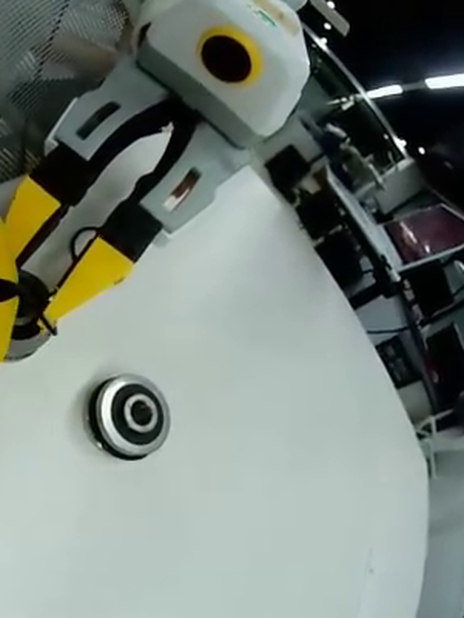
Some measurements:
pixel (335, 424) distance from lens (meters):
0.368
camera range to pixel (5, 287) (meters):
0.084
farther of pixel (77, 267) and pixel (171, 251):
pixel (171, 251)
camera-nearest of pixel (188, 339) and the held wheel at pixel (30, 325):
held wheel at pixel (30, 325)
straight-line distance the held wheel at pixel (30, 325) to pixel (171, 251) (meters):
0.151
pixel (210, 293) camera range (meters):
0.273
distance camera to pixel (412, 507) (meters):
0.583
